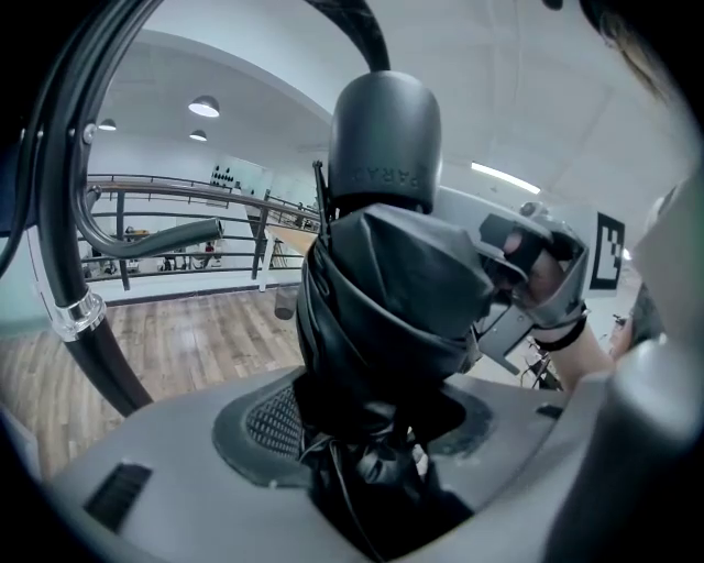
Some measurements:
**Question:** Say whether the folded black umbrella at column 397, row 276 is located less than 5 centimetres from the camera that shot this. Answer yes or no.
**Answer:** No.

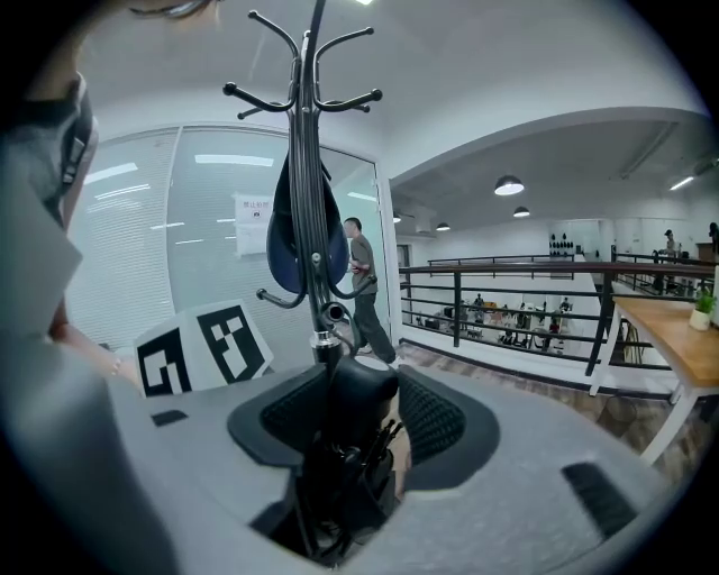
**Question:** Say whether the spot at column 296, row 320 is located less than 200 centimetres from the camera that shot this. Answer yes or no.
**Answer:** Yes.

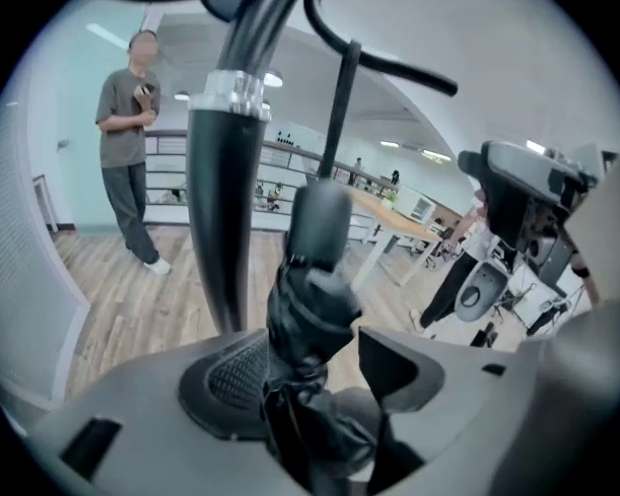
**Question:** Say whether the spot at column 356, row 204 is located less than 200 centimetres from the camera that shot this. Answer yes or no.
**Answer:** Yes.

